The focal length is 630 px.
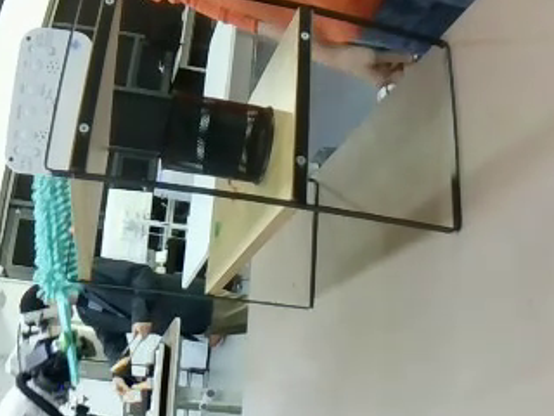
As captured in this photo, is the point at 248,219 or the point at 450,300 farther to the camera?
the point at 248,219

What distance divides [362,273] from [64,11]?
5.781 meters

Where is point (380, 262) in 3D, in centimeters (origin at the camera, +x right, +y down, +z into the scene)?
(11.8, 6.1, 70.6)

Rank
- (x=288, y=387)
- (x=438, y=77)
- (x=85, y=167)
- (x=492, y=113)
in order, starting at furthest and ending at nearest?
1. (x=288, y=387)
2. (x=438, y=77)
3. (x=492, y=113)
4. (x=85, y=167)

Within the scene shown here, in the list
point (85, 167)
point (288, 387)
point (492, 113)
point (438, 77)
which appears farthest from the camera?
point (288, 387)

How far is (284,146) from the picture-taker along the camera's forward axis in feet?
1.791

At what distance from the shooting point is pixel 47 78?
50.4cm

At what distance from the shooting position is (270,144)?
59.7cm

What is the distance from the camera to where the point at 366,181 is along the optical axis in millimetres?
786

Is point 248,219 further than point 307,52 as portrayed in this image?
Yes

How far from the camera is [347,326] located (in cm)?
77.2

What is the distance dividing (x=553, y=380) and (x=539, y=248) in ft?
0.322

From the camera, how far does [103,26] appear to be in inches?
20.47

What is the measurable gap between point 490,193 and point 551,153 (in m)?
0.081

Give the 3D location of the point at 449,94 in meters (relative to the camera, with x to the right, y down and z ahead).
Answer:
(0.172, -0.116, 0.605)

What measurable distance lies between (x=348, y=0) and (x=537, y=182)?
413 millimetres

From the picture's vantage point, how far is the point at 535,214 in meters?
0.443

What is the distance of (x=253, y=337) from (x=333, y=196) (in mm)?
437

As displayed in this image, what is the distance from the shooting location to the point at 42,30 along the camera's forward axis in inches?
19.84

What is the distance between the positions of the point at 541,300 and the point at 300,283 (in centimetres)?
59.0

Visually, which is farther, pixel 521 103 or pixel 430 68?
pixel 430 68

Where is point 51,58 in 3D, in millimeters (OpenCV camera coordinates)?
(-191, -132, 501)

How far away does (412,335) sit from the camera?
1.971ft
